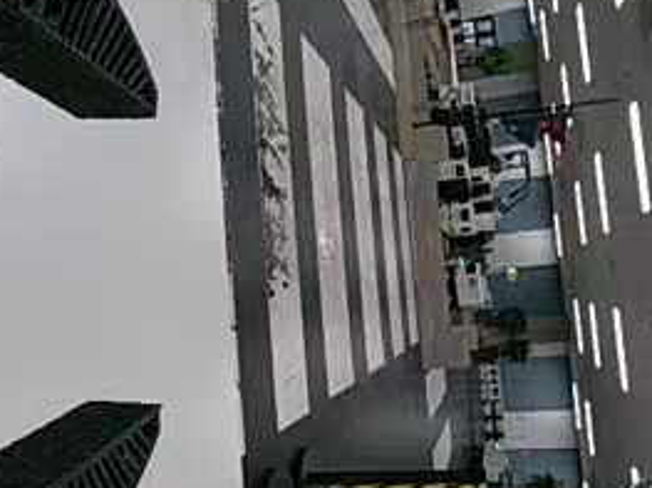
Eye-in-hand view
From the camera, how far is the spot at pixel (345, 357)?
It's about 3.56 m away.
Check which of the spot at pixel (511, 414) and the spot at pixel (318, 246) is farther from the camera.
It would be the spot at pixel (511, 414).
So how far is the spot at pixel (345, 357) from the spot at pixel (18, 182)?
Somewhere around 3.29 m.
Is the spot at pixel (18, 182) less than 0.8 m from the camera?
yes
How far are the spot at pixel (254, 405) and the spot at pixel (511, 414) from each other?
About 13.56 m, straight-line.
